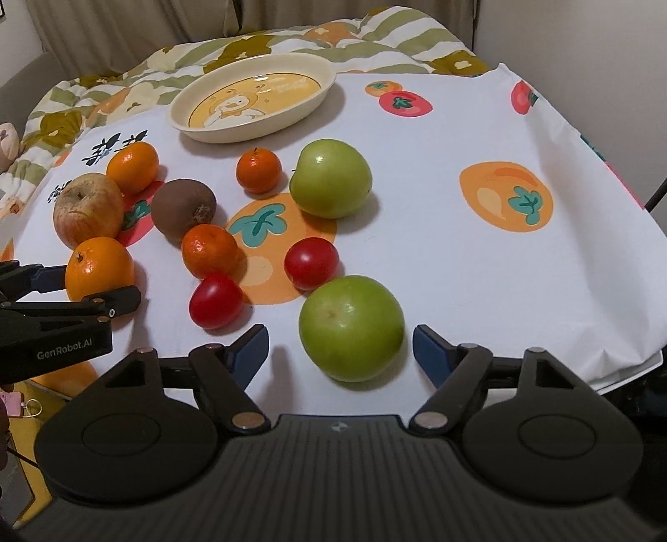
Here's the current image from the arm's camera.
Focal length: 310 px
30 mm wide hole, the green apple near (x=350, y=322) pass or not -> no
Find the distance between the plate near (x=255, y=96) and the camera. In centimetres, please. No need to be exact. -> Depth: 34 cm.
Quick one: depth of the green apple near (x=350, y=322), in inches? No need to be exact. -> That's 5 in.
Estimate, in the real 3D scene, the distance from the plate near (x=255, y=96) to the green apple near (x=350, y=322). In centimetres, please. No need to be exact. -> 32 cm
